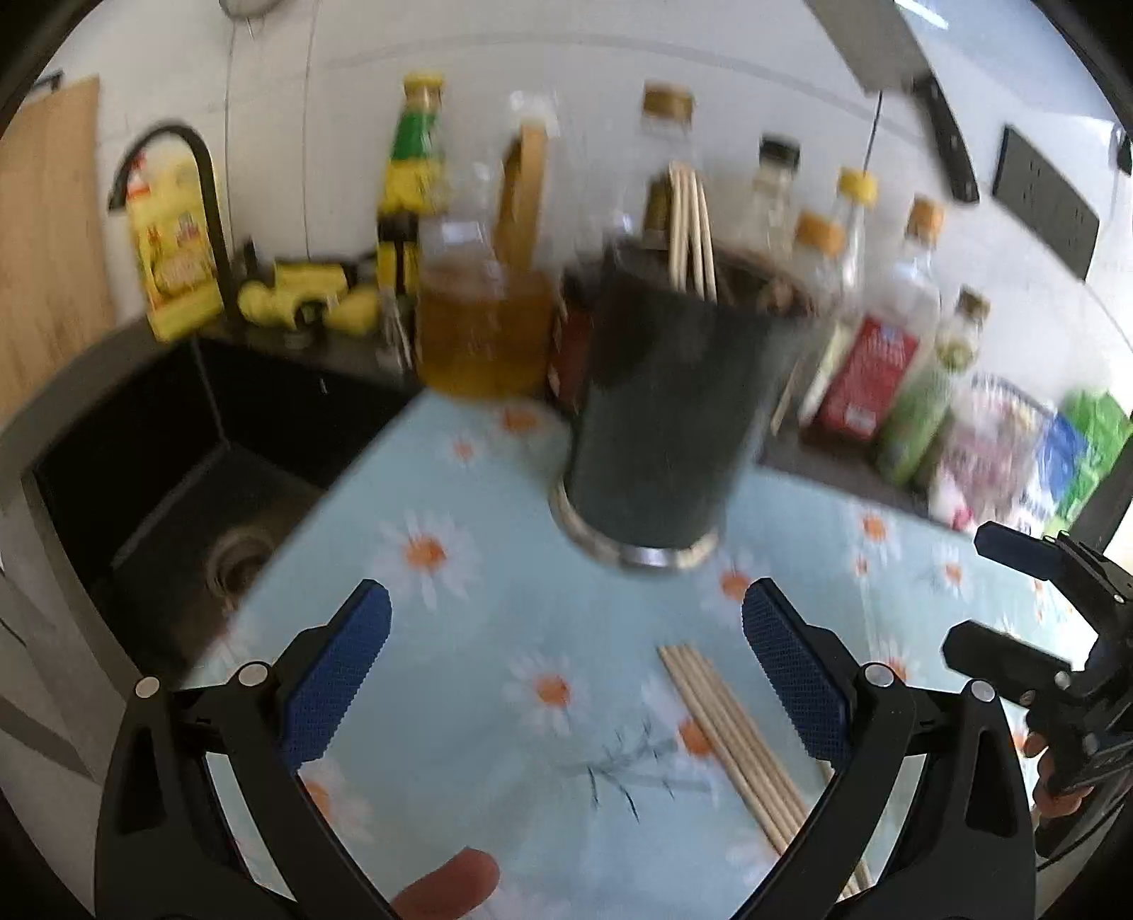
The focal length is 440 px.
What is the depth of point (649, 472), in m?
0.207
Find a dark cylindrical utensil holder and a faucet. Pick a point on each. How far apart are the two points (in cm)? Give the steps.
Dark cylindrical utensil holder: at (686, 384), depth ≈ 17.2 cm
Faucet: at (226, 282), depth ≈ 38.1 cm
Gap across the image ≈ 50.0 cm
Depth gap = 38.1 - 17.2 = 20.9 cm
Distance = √(gap across the image² + depth gap²) = √(50.0² + 20.9²) = 54.2 cm
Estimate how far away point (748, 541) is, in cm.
27.4
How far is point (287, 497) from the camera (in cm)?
47.2
